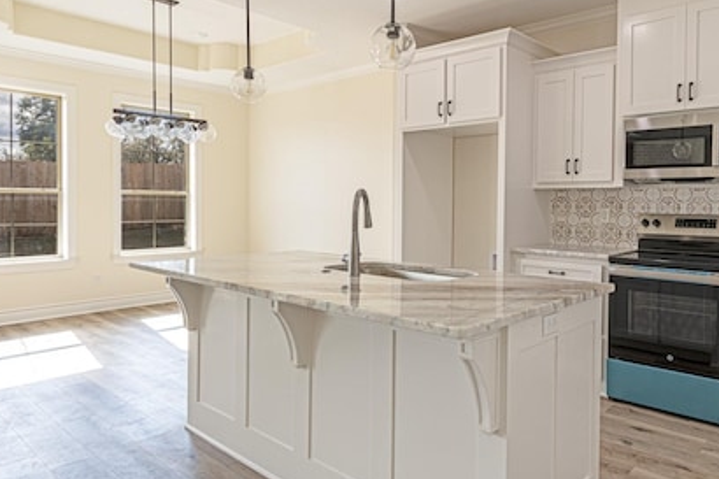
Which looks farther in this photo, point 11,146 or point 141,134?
point 11,146

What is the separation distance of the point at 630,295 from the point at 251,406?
2.27 metres

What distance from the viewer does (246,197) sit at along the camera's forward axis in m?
7.43

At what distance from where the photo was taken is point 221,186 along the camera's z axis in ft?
23.6

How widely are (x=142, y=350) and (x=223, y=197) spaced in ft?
9.20

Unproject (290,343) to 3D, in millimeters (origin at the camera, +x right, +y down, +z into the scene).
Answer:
(-276, 424, 2316)

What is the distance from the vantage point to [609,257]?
3.27 metres

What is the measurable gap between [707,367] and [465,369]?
2.11 meters

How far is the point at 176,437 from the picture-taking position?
3.11 metres

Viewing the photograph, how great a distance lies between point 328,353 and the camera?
2.28 m

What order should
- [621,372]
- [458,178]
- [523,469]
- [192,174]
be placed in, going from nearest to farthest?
[523,469] < [621,372] < [458,178] < [192,174]

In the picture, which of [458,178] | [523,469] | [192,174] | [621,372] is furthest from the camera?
[192,174]

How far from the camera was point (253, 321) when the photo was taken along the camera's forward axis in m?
2.66

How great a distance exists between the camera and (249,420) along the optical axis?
8.96 feet

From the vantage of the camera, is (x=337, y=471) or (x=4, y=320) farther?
(x=4, y=320)

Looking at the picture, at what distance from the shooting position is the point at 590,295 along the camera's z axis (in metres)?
1.93

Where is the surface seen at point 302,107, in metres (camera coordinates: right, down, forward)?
(-0.65, -1.57, 6.48)

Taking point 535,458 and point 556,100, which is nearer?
point 535,458

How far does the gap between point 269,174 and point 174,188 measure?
3.75 feet

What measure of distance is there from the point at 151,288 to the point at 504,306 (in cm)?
587

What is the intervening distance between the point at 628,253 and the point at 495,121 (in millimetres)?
1277

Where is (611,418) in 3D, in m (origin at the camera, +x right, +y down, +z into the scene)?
(1.49, 1.06, 3.11)

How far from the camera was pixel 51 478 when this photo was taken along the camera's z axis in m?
2.73
